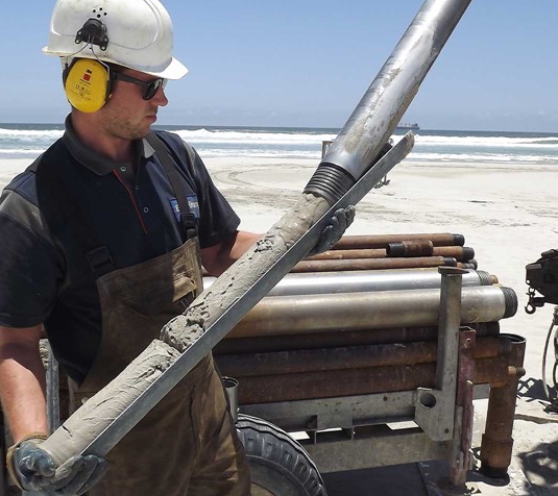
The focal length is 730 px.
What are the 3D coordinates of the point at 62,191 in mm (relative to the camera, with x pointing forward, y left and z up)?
(2059, 606, 158)

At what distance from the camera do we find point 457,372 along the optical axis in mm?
3326

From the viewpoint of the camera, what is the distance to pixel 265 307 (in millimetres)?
3066

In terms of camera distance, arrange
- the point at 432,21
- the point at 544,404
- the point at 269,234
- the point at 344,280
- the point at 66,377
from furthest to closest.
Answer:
the point at 544,404
the point at 344,280
the point at 66,377
the point at 432,21
the point at 269,234

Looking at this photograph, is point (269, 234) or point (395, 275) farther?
point (395, 275)

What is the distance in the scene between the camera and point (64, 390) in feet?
9.63

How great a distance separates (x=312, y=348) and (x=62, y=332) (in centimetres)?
137

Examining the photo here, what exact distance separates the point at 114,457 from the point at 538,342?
532cm

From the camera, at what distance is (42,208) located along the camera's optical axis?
1992mm

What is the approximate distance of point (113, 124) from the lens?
213cm

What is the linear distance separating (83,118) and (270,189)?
60.6 feet

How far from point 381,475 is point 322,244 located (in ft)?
8.98

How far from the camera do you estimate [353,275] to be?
11.8ft

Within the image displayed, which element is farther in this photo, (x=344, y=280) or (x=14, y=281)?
(x=344, y=280)

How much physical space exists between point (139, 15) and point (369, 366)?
1.86m

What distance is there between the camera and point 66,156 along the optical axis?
213cm

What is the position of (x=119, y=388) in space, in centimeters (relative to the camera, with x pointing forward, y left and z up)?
(175, 38, -34)

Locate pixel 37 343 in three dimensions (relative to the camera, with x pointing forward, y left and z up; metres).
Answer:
(2.03, 0.67, -0.27)

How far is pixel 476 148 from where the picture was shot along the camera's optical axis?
178 ft

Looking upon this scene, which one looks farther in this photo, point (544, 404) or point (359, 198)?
point (544, 404)

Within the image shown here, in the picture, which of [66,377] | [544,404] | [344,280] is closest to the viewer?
[66,377]

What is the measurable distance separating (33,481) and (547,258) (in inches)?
166

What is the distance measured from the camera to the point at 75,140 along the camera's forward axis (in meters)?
2.14
